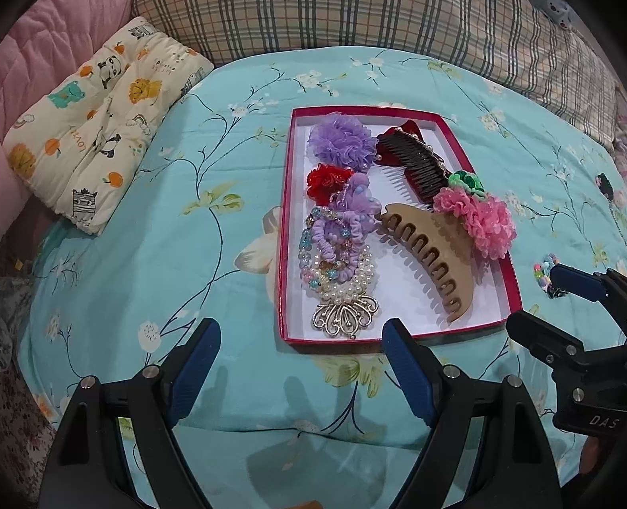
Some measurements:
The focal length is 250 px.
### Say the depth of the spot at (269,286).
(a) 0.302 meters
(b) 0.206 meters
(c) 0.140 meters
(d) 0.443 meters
b

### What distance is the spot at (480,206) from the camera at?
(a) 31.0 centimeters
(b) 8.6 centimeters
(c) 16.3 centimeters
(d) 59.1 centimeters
c

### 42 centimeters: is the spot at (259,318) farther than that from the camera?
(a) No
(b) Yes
a

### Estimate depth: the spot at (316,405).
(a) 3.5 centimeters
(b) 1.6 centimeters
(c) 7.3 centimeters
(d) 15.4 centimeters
d

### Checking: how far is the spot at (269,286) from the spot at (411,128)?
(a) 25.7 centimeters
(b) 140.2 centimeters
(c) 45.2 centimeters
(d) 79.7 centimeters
a

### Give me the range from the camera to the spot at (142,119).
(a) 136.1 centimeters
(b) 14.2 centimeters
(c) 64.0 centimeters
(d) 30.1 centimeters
d

